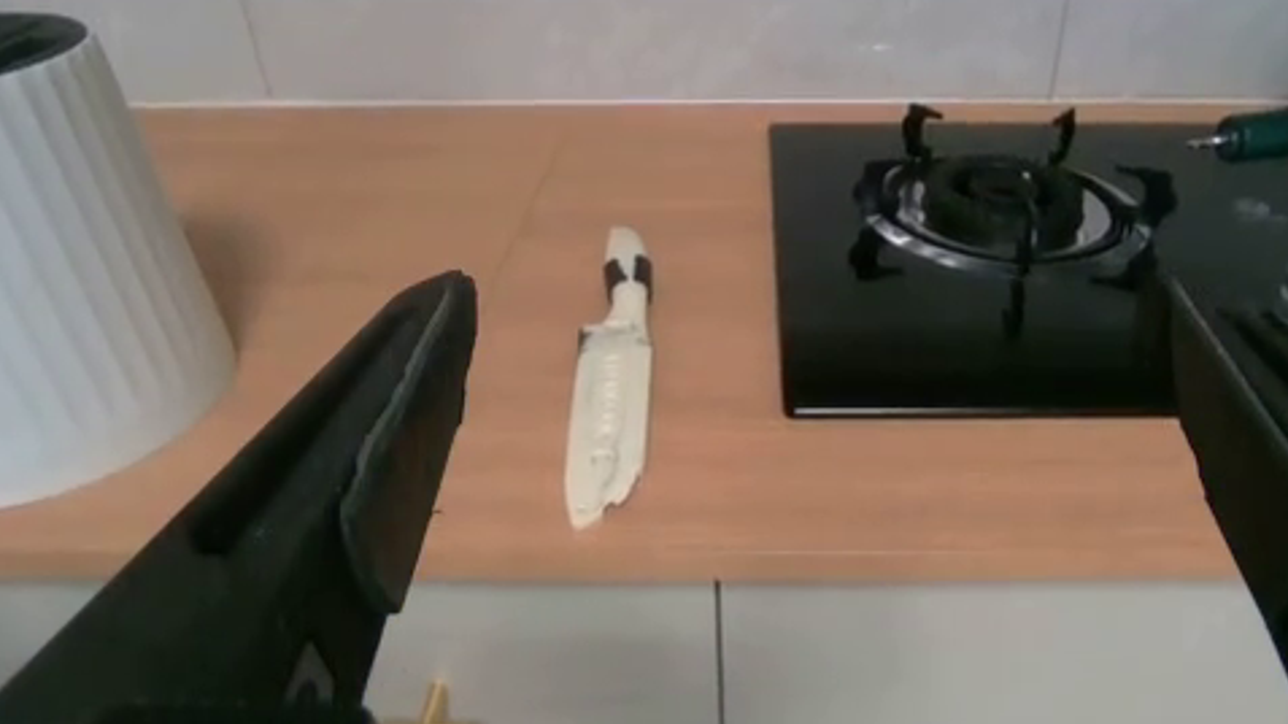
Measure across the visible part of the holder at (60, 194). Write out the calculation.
Real size ≈ 24.0 cm
Edges: (60, 17), (60, 493)
Apparent size = 493 − 17 = 476 px
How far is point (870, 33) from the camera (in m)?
0.832
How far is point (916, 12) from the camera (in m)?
0.821
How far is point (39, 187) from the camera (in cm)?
40.5
